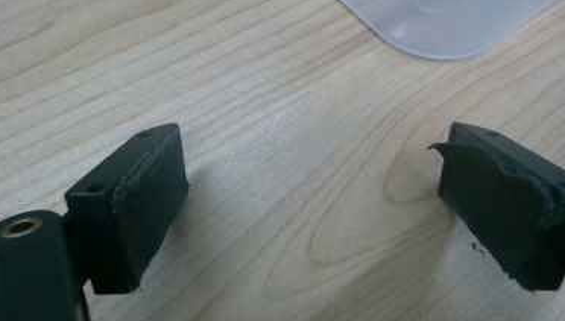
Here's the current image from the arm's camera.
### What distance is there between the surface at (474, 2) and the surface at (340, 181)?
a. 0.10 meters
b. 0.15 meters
a

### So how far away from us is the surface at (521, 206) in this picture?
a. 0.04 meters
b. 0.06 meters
b

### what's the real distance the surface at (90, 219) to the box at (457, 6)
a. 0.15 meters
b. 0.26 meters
a

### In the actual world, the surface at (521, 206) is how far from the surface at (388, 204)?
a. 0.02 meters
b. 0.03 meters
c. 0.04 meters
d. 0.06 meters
c

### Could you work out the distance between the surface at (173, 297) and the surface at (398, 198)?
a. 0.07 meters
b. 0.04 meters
a

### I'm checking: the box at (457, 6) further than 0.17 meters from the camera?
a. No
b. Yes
a

